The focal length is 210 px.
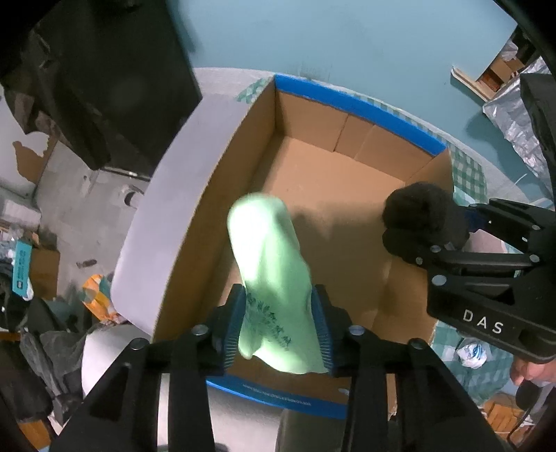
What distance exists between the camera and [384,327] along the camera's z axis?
214 mm

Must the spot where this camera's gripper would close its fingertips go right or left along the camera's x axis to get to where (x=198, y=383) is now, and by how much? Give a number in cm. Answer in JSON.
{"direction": "left", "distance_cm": 2.4}

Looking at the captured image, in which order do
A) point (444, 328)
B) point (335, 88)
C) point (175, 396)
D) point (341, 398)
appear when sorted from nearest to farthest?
1. point (175, 396)
2. point (341, 398)
3. point (444, 328)
4. point (335, 88)

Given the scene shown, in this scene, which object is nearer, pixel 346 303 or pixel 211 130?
pixel 346 303

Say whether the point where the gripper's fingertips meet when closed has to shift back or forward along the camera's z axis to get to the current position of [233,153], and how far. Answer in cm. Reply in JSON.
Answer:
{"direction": "forward", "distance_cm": 5.9}

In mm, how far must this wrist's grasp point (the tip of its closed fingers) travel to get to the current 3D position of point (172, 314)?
104

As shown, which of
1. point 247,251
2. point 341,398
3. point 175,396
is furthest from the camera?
point 341,398

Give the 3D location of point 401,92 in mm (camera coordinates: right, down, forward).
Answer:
(472, -539, 575)

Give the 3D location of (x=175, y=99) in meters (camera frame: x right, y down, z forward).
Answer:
(-0.431, -0.571, 0.696)

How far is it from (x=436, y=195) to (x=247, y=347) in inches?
6.20

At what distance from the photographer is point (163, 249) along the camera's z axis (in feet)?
0.846

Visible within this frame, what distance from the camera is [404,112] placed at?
657 mm

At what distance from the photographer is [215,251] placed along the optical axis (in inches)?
9.02

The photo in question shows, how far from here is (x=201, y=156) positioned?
286mm

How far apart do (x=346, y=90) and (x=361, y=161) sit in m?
0.619

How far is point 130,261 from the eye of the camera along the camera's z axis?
0.825ft

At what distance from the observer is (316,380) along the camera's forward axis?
19.2 centimetres

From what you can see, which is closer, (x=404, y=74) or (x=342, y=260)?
(x=342, y=260)

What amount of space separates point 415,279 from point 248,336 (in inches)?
7.21

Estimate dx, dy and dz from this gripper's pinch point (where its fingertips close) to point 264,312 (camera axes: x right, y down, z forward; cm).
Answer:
(-0.7, 0.9, -1.6)

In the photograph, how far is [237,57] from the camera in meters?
0.625

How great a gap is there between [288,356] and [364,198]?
0.237m

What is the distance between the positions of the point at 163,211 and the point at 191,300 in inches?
5.50

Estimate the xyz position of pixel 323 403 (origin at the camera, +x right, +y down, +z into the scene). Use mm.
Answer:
(41, 150, 142)

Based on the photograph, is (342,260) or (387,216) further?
(342,260)

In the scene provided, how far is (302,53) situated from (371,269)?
76.0 centimetres

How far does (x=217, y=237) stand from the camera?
224 mm
